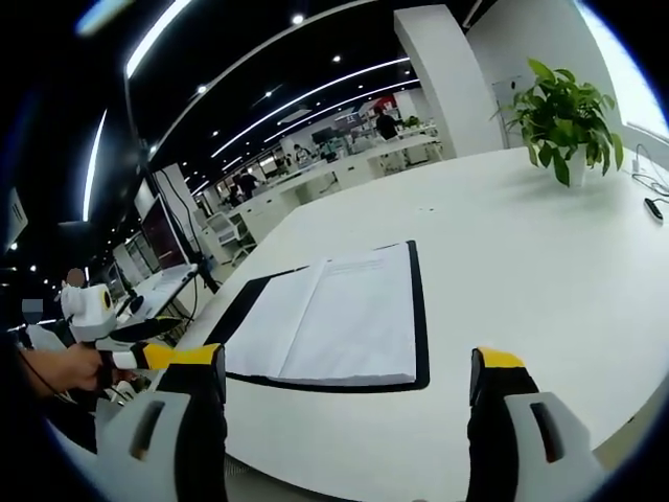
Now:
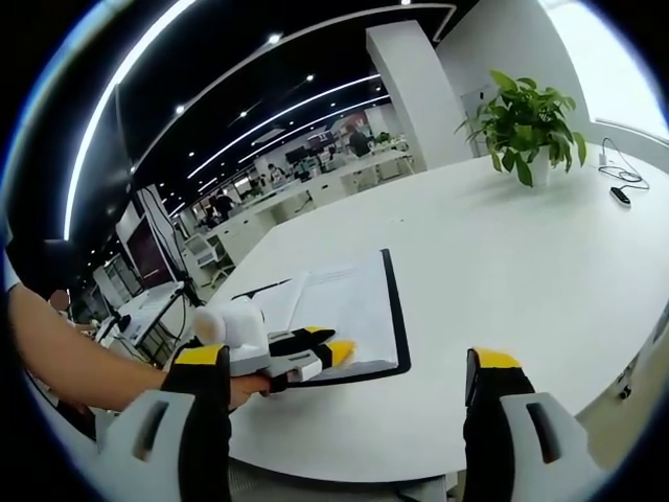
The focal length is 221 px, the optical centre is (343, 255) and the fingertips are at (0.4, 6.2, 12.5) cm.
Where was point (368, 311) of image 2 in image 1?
[389, 309]
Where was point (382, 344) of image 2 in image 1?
[400, 352]
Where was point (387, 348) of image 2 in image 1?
[405, 358]
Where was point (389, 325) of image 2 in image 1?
[410, 330]
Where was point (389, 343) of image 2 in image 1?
[408, 351]
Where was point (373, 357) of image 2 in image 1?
[390, 368]
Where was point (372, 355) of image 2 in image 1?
[389, 364]
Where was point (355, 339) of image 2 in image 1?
[373, 341]
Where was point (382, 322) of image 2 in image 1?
[402, 324]
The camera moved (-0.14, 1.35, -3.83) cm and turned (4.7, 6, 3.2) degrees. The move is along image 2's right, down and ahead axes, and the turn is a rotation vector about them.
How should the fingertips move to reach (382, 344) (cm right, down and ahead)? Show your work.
Match in image 1: (400, 352)
Lens distortion: too large to triangulate
Estimated depth ≈ 27.1 cm
Right of the camera ≈ 5.1 cm
Down from the camera ≈ 11.7 cm
Offset = (right, down, depth) - fingertips = (5.1, 11.7, 27.1) - (0.4, 6.2, 12.5) = (4.7, 5.5, 14.6) cm
If I closed now, would that point be between the fingertips? no
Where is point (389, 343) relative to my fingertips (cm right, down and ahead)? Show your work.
Match in image 1: (408, 351)
Lens distortion: too large to triangulate
Estimated depth ≈ 26.8 cm
Right of the camera ≈ 6.0 cm
Down from the camera ≈ 11.5 cm
Offset = (right, down, depth) - fingertips = (6.0, 11.5, 26.8) - (0.4, 6.2, 12.5) = (5.6, 5.3, 14.3) cm
If I closed now, would that point be between the fingertips? no
